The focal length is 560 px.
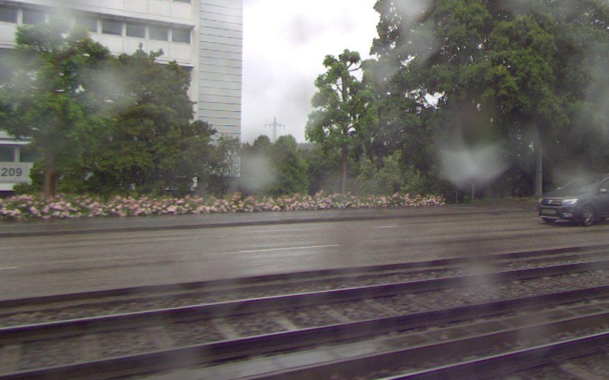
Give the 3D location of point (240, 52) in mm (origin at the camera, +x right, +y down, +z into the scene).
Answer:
(-7616, -16230, 69220)

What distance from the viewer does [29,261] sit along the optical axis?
10200 mm

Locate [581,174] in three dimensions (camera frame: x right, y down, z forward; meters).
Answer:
(16.66, -0.89, 31.60)

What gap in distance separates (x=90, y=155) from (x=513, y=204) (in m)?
22.1

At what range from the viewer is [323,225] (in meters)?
16.0

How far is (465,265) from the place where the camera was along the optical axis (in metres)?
9.36

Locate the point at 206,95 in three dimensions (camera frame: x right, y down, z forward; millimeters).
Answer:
(-11382, -10723, 67590)

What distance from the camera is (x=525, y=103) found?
24.0m

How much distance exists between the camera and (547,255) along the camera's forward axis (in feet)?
33.4

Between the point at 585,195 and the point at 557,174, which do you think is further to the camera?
the point at 557,174

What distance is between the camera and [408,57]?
28357mm

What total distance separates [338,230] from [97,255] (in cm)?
584

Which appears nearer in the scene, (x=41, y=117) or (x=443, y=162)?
(x=41, y=117)

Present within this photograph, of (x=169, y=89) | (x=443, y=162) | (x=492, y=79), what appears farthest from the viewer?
(x=443, y=162)

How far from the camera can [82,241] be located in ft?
42.8

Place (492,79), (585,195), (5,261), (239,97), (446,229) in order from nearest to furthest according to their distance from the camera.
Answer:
(5,261), (446,229), (585,195), (492,79), (239,97)

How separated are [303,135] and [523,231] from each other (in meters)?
13.3

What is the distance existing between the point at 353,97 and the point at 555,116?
9988 mm

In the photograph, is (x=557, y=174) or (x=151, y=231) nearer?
(x=151, y=231)

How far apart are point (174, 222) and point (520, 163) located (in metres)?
19.1

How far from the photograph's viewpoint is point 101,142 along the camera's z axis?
34.6 meters

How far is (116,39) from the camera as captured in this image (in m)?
48.1

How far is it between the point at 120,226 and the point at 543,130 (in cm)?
2015
